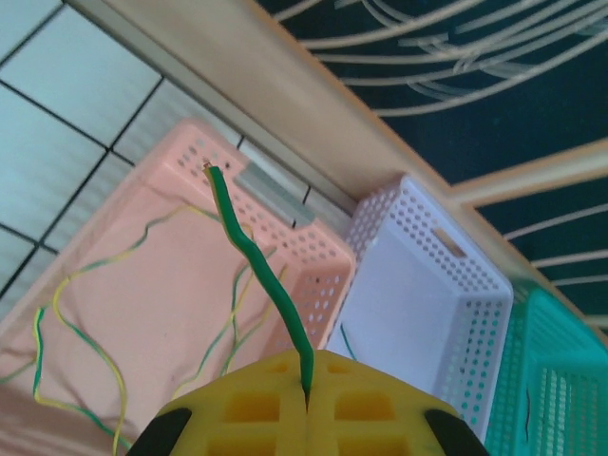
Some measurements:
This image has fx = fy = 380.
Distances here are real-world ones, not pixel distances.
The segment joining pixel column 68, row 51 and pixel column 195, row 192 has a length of 6.5 inches.
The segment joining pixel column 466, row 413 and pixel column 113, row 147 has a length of 19.6 inches.
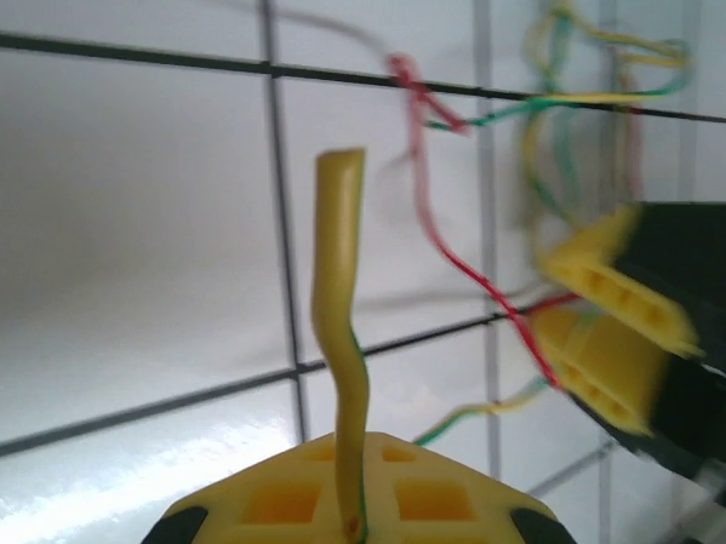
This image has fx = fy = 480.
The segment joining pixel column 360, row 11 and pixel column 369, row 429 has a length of 6.1 inches.
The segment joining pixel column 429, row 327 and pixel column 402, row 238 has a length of 1.6 inches.
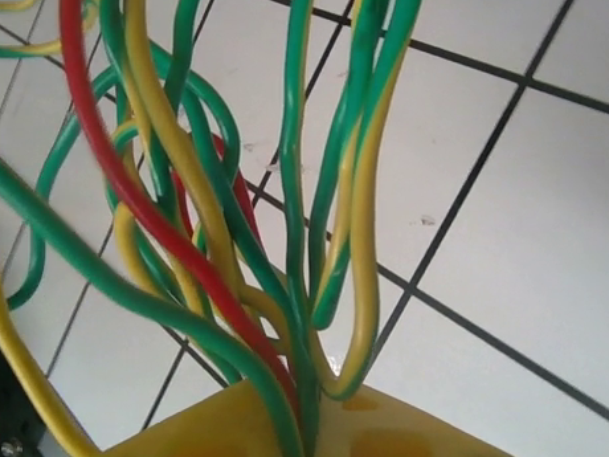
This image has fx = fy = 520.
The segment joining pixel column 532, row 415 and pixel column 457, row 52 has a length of 6.1 inches.
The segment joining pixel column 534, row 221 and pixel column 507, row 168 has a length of 1.0 inches.
